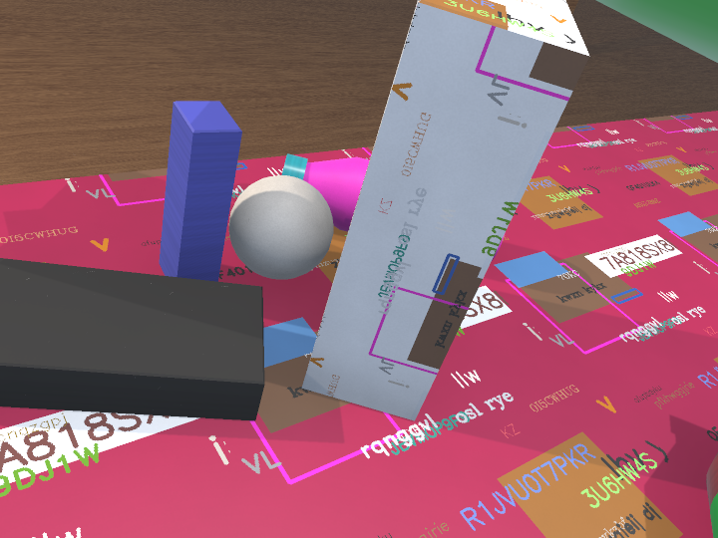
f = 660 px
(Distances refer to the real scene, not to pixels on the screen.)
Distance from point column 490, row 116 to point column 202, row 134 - 0.128 metres
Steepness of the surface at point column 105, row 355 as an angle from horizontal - 0 degrees
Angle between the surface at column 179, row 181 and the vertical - 0 degrees
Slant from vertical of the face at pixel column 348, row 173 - 56 degrees
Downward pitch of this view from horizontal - 37 degrees
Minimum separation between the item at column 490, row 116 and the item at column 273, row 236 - 0.007 metres
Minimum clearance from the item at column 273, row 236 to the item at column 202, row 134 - 0.010 metres
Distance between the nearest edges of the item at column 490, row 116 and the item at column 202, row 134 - 0.058 metres
